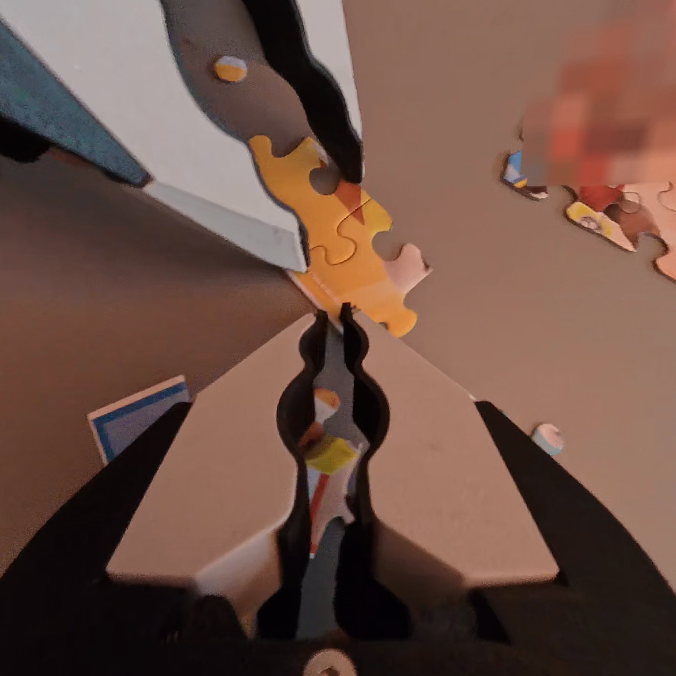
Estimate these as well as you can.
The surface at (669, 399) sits 16.0cm from the camera.
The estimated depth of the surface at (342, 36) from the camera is 12.4cm.
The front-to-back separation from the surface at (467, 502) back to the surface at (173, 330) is 7.9cm.
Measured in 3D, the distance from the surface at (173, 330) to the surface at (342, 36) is 9.8cm.
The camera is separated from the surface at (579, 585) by 6.1cm.
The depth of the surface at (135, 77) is 8.9cm.
